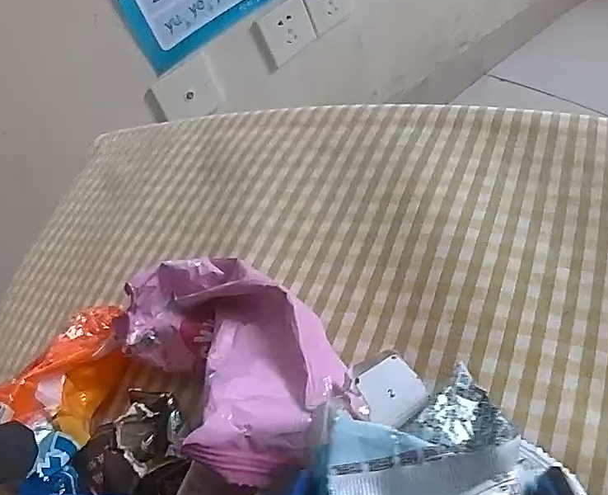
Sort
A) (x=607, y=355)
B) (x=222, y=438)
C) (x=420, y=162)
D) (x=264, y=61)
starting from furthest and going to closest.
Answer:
(x=264, y=61)
(x=420, y=162)
(x=607, y=355)
(x=222, y=438)

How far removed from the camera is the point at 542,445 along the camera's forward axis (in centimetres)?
14.5

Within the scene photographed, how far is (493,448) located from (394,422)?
0.107 ft

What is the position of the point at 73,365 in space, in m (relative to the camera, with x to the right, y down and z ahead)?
(-0.102, 0.045, 0.200)

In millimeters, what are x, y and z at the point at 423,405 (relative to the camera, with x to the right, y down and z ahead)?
(33, 44, 135)

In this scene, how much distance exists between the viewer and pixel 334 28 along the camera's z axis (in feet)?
2.494

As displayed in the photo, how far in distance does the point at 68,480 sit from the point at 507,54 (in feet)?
3.919

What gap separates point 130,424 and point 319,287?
0.100 metres

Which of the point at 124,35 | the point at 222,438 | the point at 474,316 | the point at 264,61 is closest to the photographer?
the point at 222,438

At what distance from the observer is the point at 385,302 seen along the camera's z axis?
20.4cm

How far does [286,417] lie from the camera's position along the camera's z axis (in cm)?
13.8

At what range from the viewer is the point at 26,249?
0.579m

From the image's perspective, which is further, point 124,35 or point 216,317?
point 124,35

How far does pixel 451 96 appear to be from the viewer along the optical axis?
1.013 metres

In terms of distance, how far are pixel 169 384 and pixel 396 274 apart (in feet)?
0.361

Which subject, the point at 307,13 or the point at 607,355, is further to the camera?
the point at 307,13

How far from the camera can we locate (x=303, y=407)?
14.2 cm

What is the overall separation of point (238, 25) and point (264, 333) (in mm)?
595

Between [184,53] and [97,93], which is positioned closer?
[97,93]

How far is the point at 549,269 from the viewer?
187 millimetres

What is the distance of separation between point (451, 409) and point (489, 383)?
5.6cm

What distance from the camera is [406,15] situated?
2.757 ft

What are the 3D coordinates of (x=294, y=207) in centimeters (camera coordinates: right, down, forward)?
(-0.5, -2.1, 26.2)
